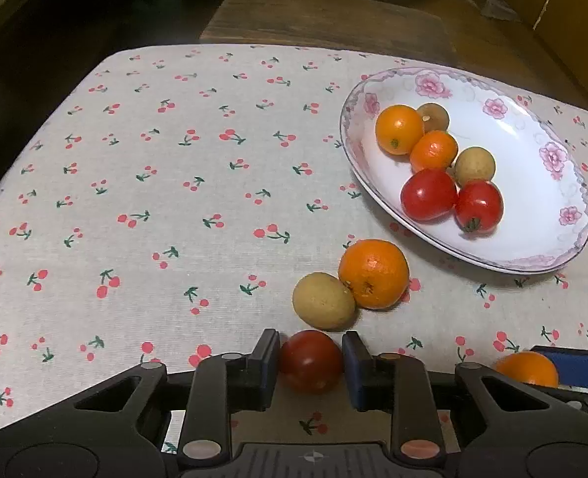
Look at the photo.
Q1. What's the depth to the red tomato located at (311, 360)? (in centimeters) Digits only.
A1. 13.8

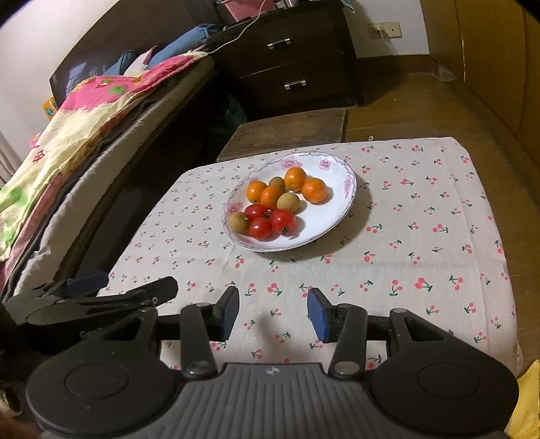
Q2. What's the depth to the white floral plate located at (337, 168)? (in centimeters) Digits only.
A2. 33.3

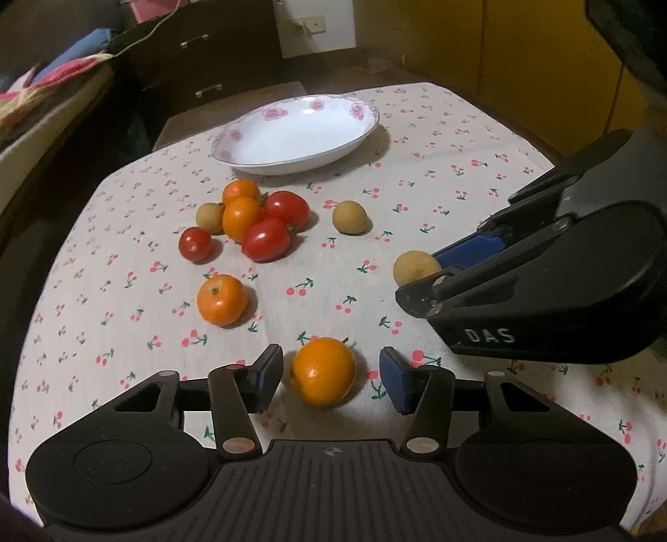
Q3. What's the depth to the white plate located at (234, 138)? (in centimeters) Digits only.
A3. 33.5

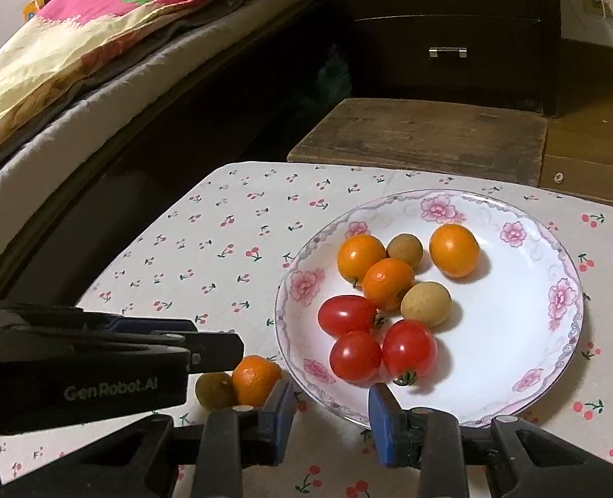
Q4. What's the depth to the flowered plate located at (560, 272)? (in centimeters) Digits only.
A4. 19.8

